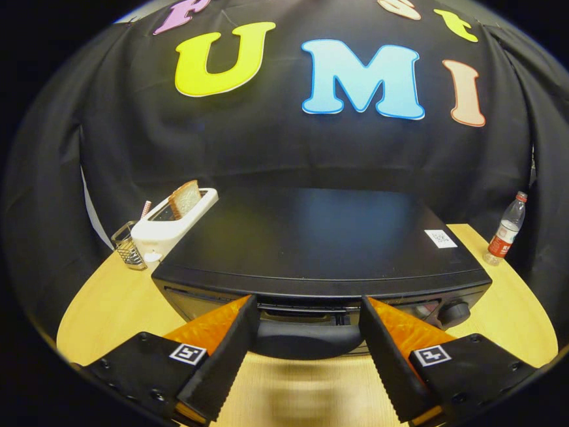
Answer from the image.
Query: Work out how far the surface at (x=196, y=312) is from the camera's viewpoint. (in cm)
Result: about 17.4 centimetres
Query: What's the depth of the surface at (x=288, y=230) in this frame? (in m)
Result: about 0.216 metres
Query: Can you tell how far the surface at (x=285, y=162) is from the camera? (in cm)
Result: about 54.3 centimetres
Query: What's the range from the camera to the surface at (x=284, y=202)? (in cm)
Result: about 28.4 centimetres
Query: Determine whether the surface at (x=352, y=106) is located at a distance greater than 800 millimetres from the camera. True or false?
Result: false
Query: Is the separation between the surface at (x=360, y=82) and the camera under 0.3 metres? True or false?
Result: false
